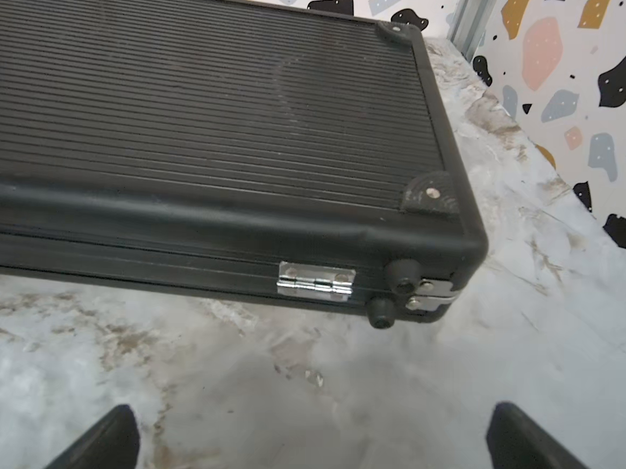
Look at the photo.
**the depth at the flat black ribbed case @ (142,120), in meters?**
I'd estimate 0.165 m.

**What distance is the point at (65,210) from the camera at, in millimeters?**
That's 139 mm.

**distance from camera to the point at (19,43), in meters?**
Maybe 0.191 m.

